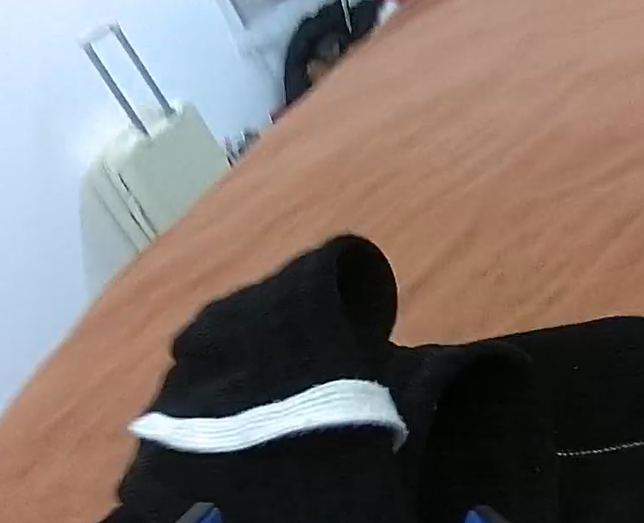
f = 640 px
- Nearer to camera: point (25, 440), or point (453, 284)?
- point (453, 284)
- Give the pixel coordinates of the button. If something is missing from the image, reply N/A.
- N/A
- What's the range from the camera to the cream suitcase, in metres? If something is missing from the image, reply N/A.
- 1.63 meters
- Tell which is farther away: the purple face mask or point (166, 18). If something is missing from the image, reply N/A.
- N/A
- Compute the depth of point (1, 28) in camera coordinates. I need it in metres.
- 1.55 meters
